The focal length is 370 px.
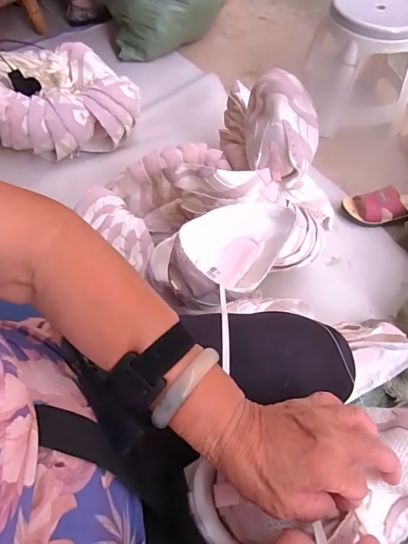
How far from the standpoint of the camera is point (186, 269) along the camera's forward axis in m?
0.487

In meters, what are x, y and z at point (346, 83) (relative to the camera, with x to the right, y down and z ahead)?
(0.386, -0.508, 0.941)

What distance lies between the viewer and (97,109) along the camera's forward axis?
0.945 meters

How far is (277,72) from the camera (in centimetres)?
74.2

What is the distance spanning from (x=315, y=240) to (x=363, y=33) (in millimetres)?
560

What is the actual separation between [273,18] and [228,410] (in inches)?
63.35

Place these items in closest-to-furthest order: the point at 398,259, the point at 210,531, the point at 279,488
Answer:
the point at 279,488
the point at 210,531
the point at 398,259

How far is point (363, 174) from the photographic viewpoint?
3.051ft

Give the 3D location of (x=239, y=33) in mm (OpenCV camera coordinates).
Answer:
(141, -914, 1347)

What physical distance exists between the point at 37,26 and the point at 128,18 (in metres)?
0.366

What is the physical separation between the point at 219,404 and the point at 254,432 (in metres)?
0.030

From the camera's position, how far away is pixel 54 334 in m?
0.380

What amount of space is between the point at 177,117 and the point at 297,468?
1.057m

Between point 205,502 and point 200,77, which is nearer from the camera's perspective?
point 205,502

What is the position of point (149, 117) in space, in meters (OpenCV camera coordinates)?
(-0.160, -0.479, 1.113)

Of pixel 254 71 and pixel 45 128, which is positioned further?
pixel 254 71

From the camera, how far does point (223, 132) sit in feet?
2.939

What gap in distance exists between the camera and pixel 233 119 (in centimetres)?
86.9

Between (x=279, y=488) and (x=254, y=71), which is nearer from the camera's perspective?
(x=279, y=488)

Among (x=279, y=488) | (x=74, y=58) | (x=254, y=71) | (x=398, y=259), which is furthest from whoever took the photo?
(x=254, y=71)

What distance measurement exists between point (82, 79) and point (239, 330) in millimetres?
919

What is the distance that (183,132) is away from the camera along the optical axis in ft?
3.475

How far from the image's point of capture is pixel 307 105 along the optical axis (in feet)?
2.353
